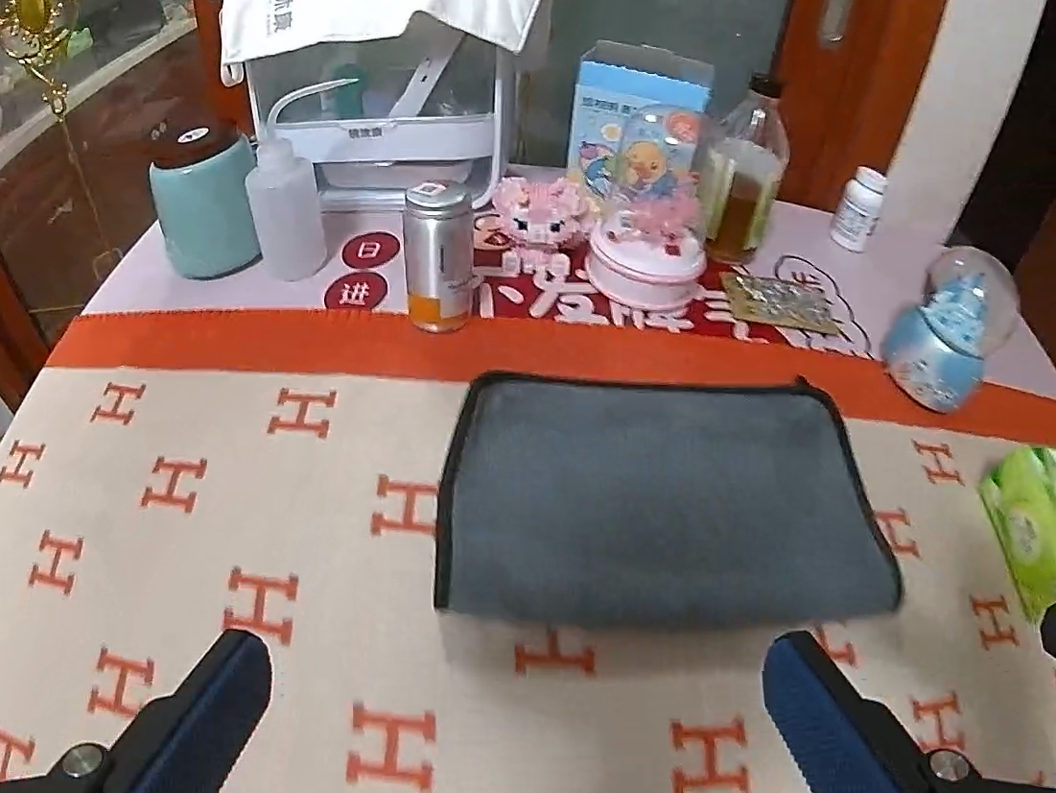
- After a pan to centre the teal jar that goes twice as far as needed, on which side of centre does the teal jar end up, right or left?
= right
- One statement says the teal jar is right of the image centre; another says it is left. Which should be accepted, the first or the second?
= the second
